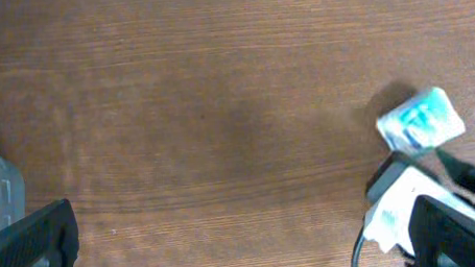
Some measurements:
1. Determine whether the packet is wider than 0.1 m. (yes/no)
No
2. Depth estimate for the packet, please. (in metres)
0.346 m
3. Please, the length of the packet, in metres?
0.077 m
